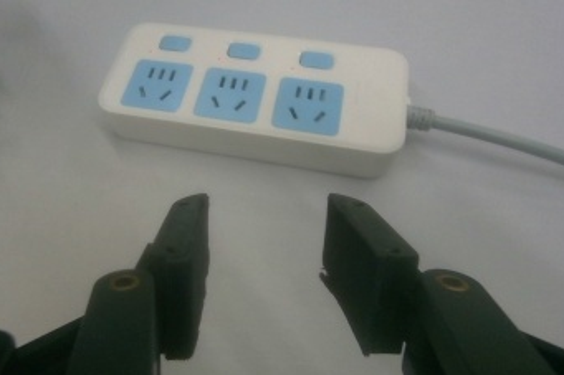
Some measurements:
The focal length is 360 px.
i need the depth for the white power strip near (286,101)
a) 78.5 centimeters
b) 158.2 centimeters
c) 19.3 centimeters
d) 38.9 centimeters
c
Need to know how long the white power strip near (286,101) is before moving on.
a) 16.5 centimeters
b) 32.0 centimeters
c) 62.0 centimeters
a
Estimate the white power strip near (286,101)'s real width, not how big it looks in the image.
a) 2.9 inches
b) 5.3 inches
a
